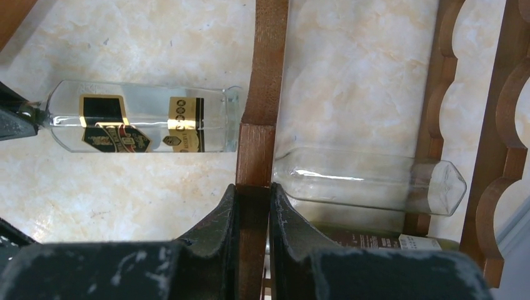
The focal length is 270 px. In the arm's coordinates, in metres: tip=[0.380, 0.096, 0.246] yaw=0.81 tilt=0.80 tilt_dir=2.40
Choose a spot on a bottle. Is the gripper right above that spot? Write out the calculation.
Bottle: at (124, 118)
Spot straight below the gripper: (258, 189)
Gap right in the picture ≈ -0.145 m
Gap up in the picture ≈ 0.045 m
Picture right, in the arm's axes = (cos(yaw), sin(yaw)) = (cos(0.81), sin(0.81)) = (0.689, 0.724)
Picture up, in the arm's axes = (-sin(yaw), cos(yaw)) = (-0.724, 0.689)
Move = gap right × picture right + gap up × picture up = -0.145 × (0.689, 0.724) + 0.045 × (-0.724, 0.689) = (-0.132, -0.074) m
Goal = tip + move = (0.380, 0.096) + (-0.132, -0.074) = (0.248, 0.022) m
Length of the move = √((-0.132)² + (-0.074)²) = 0.151 m
Lined up (within 0.02 m)? 0.151 ≥ 0.02, so no
